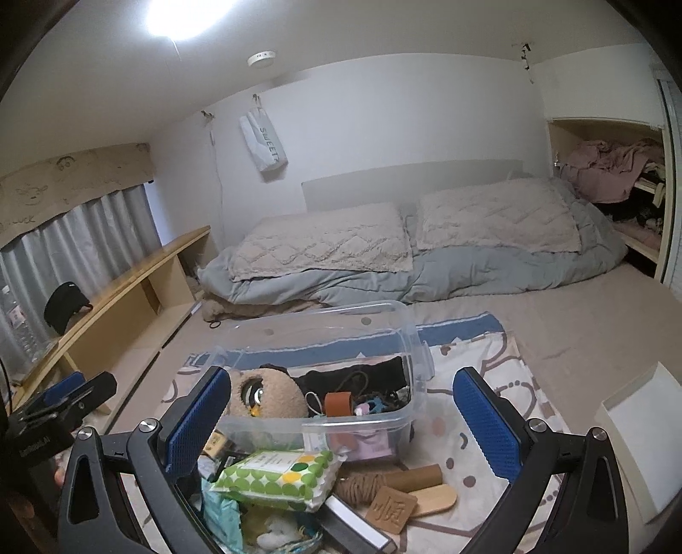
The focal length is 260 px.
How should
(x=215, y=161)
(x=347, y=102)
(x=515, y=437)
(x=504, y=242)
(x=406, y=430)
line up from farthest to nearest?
(x=215, y=161) → (x=347, y=102) → (x=504, y=242) → (x=406, y=430) → (x=515, y=437)

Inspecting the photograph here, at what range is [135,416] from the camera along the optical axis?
535mm

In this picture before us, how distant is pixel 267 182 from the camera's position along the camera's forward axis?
3.822 ft

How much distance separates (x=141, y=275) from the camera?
2.534 ft

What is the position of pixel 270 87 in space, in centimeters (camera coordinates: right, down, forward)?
(-34.4, -97.1, 92.4)

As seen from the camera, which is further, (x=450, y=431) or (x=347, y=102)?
(x=347, y=102)

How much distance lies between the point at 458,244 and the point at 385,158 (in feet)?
1.852

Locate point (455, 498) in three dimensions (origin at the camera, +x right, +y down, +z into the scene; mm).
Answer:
(170, 313, 282)

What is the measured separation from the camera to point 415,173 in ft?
3.654

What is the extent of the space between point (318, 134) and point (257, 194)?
424 mm

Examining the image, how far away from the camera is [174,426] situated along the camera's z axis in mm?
66

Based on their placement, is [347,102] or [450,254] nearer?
[450,254]

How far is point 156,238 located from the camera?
1185 millimetres

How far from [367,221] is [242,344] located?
61.7 centimetres

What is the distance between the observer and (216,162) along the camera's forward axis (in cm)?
110.7

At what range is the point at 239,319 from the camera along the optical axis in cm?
97.1

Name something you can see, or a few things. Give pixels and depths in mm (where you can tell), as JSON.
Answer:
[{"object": "clear plastic bin", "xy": [362, 419]}, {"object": "white box", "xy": [640, 431]}, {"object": "carved wooden tile", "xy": [392, 509], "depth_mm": 285}, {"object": "brown tape roll", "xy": [338, 403], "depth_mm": 409}, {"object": "beige plush toy", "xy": [264, 393], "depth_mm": 416}, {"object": "twine ball", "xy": [362, 489], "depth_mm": 318}]

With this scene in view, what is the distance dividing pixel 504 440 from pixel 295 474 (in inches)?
12.07
